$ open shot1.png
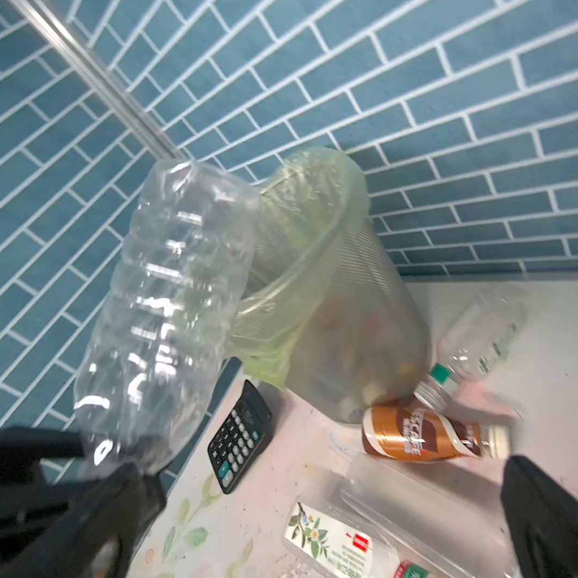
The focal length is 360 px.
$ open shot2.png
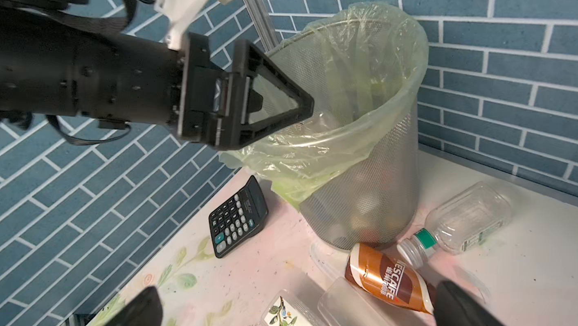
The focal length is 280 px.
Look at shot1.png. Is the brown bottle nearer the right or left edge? right
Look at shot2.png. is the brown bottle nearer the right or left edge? right
